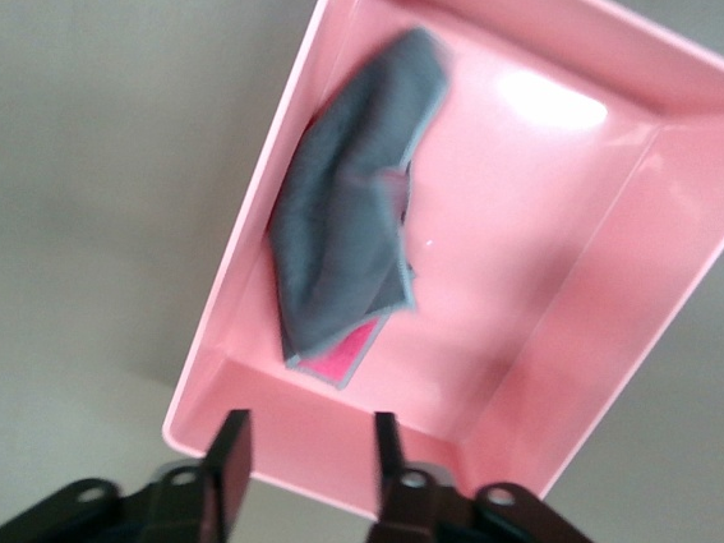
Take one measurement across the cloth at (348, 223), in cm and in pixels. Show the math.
Actual span ≈ 24.8 cm
Edges: (324, 380), (375, 54)
Span in pixels = √((375 - 324)² + (380 - 54)²) = 330 px
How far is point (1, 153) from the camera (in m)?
0.352
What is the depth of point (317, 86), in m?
0.311
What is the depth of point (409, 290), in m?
0.362
